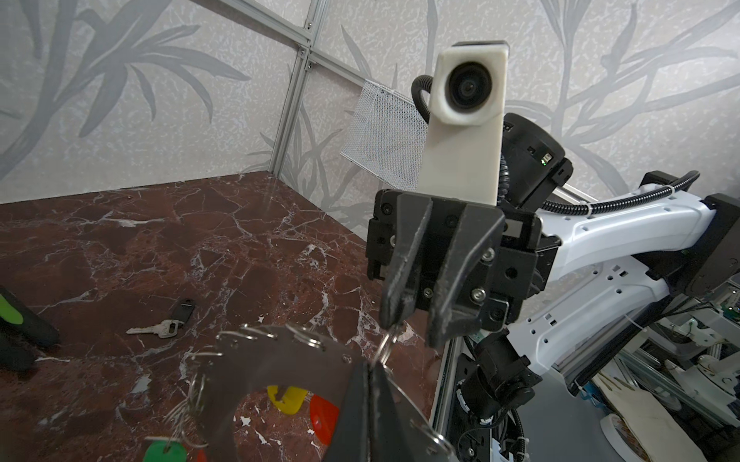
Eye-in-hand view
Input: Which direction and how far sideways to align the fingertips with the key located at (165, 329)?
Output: left by 10.7 inches
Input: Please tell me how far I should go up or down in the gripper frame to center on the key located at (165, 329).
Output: down by 7.2 inches
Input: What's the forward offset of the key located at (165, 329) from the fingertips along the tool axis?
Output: 7.9 inches
